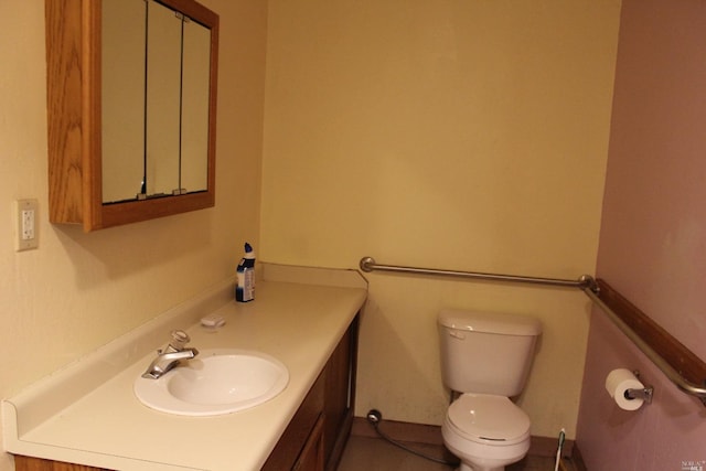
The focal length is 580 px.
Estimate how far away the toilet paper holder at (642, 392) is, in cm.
182.8
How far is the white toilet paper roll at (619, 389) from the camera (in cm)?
185.0
